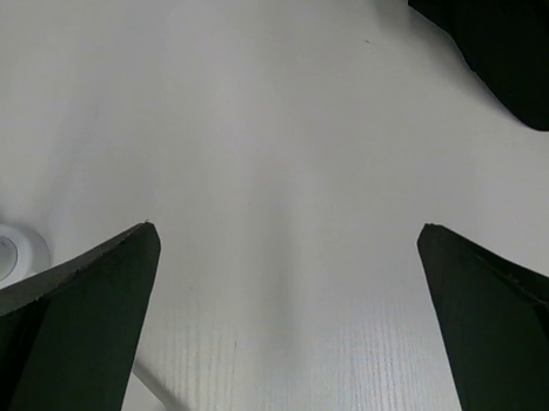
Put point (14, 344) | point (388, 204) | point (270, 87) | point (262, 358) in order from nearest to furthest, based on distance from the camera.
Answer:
point (14, 344), point (262, 358), point (388, 204), point (270, 87)

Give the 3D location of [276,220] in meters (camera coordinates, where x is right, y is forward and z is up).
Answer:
(0.002, 0.377, -0.012)

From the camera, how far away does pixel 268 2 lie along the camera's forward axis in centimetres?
43.3

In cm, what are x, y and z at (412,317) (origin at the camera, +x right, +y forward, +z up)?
(10.7, 35.4, -8.7)

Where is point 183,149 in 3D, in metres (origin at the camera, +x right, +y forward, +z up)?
(-0.077, 0.394, 0.048)

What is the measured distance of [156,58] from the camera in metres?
0.419

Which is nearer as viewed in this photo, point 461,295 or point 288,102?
point 461,295

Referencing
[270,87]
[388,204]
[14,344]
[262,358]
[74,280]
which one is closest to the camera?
[14,344]

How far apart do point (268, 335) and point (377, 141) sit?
185 millimetres

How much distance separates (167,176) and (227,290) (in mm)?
108

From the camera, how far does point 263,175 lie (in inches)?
15.23

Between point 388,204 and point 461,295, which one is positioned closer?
point 461,295

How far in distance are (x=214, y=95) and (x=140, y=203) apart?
0.376ft

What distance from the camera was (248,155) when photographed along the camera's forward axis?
0.392 meters

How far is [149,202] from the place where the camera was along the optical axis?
38.3cm

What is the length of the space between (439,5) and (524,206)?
0.604 ft

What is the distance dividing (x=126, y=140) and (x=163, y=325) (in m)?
0.159

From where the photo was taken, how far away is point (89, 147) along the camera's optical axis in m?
0.397

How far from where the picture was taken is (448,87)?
0.406 metres

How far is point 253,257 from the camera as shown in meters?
0.369

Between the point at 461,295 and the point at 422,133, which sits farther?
the point at 422,133

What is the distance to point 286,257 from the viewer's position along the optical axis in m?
0.368

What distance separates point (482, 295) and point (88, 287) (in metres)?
0.088
